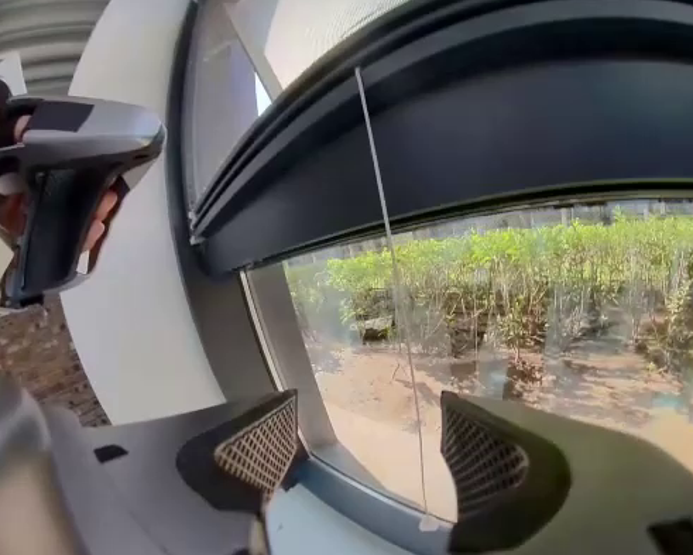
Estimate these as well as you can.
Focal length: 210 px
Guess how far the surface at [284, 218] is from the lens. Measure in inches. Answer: 7.5 inches
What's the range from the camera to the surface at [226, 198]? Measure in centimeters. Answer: 22.4 centimeters
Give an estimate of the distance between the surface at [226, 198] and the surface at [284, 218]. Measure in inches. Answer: 3.7 inches
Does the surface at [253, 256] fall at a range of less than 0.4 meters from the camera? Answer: Yep
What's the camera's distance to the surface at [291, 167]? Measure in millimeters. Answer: 165 millimeters
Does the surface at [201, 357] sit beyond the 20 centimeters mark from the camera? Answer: Yep
